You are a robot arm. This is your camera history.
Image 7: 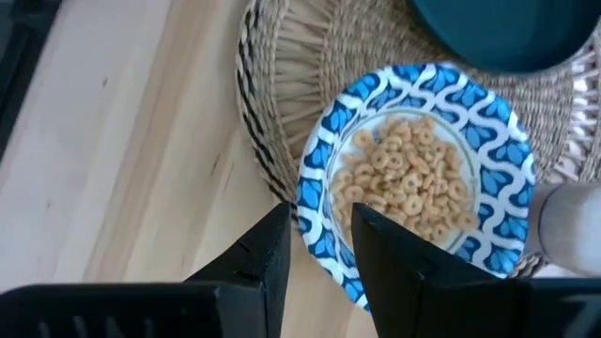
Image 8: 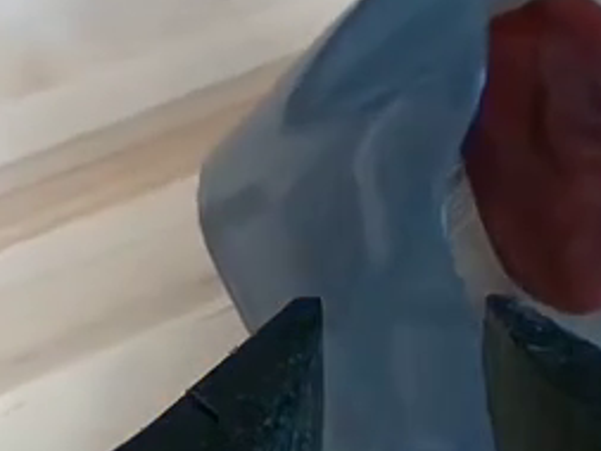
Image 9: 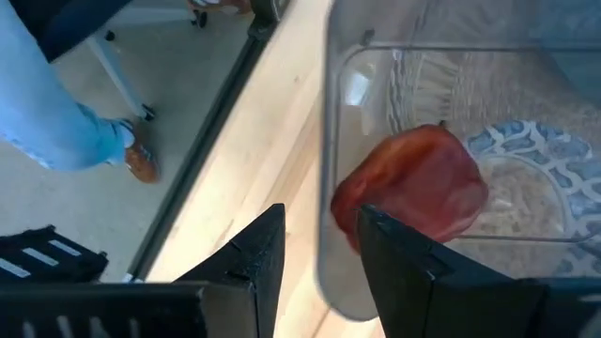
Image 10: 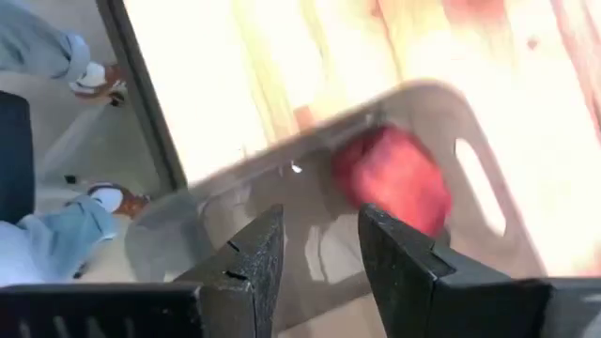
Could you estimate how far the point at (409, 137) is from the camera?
Approx. 222 millimetres
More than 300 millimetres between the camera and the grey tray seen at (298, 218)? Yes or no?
No
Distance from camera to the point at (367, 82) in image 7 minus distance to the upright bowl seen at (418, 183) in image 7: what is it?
Approx. -36 millimetres
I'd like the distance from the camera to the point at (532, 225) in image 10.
Approx. 232 millimetres
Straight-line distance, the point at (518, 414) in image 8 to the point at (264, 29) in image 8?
Approx. 204 millimetres
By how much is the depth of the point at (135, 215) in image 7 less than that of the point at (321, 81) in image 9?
89 millimetres
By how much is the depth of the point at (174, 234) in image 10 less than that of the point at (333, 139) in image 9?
65 millimetres
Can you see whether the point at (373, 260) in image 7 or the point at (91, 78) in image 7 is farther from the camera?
The point at (91, 78) in image 7
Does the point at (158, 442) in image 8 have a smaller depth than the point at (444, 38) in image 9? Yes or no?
Yes
